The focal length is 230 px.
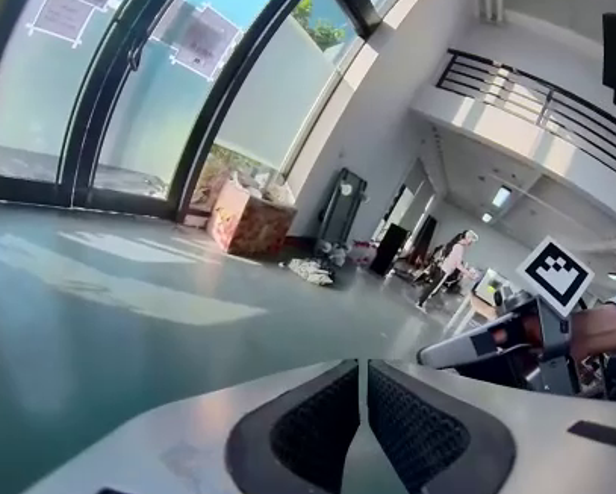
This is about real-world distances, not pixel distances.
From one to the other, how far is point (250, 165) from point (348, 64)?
4.839ft

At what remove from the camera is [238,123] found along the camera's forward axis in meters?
1.812

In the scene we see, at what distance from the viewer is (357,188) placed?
2808 millimetres

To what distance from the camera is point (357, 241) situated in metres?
3.632

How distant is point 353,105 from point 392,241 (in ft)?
8.914

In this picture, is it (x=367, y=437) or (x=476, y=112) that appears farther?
(x=476, y=112)

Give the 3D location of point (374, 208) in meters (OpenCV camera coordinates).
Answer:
(1.073, -0.642, 3.594)

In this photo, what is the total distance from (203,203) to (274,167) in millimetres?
783

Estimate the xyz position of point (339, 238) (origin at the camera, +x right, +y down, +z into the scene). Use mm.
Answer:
(414, -111, 3000)

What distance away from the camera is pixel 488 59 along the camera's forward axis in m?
2.075

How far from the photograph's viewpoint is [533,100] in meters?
1.737

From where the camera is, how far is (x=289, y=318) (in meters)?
1.404

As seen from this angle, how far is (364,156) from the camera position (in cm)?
265.3

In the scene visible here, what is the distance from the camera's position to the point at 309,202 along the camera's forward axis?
2.487 metres

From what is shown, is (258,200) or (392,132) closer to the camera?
(258,200)

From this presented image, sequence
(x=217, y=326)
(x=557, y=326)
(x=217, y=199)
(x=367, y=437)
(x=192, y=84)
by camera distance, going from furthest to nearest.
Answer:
(x=217, y=199)
(x=192, y=84)
(x=217, y=326)
(x=367, y=437)
(x=557, y=326)

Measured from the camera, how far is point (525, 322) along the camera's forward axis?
14.5 centimetres

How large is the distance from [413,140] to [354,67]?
1.783 metres

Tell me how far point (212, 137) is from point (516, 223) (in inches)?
257.95

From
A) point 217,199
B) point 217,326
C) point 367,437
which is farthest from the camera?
point 217,199

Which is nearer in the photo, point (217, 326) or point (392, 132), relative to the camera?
point (217, 326)

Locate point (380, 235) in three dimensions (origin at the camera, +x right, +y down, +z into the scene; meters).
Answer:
(1.592, -0.257, 4.861)

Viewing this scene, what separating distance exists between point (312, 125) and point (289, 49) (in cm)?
76.0
